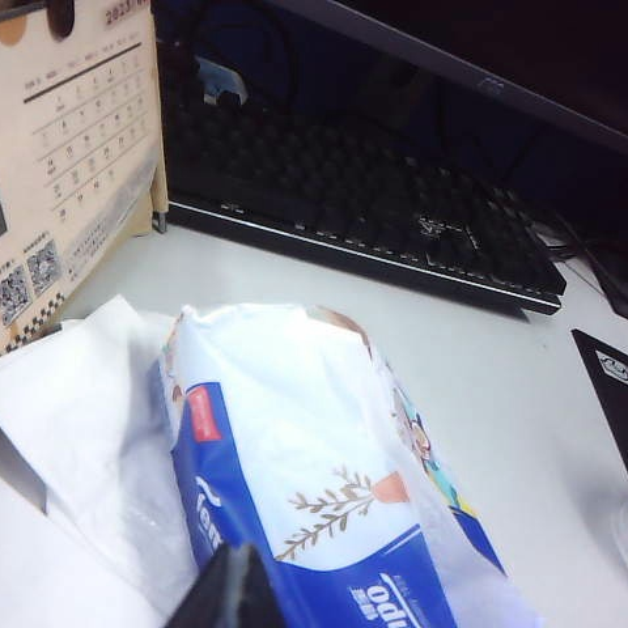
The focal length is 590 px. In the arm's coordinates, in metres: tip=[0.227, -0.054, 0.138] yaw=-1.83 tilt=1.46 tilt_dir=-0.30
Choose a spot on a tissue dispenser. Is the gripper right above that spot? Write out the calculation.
Tissue dispenser: at (317, 458)
Spot straight below the gripper: below the image
Error right in the image ≈ 0.048 m
Error up in the image ≈ 0.089 m
Image right, in the arm's axes = (cos(yaw), sin(yaw)) = (cos(-1.83), sin(-1.83)) = (-0.256, -0.967)
Image up, in the arm's axes = (-sin(yaw), cos(yaw)) = (0.967, -0.256)
Move = error right × image right + error up × image up = 0.048 × (-0.256, -0.967) + 0.089 × (0.967, -0.256) = (0.074, -0.069) m
New position = tip + move = (0.227, -0.054) + (0.074, -0.069) = (0.301, -0.123) m
Distance to move = √(0.074² + (-0.069)²) = 0.101 m
Lined up (within 0.02 m)? 0.101 ≥ 0.02, so no
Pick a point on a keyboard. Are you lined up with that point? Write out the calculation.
Keyboard: at (363, 196)
Spot straight below the gripper: below the image
Error right in the image ≈ 0.094 m
Error up in the image ≈ 0.367 m
Image right, in the arm's axes = (cos(yaw), sin(yaw)) = (cos(-1.83), sin(-1.83)) = (-0.256, -0.967)
Image up, in the arm's axes = (-sin(yaw), cos(yaw)) = (0.967, -0.256)
Move = error right × image right + error up × image up = 0.094 × (-0.256, -0.967) + 0.367 × (0.967, -0.256) = (0.331, -0.185) m
New position = tip + move = (0.227, -0.054) + (0.331, -0.185) = (0.558, -0.239) m
Distance to move = √(0.331² + (-0.185)²) = 0.379 m
Lined up (within 0.02 m)? 0.379 ≥ 0.02, so no
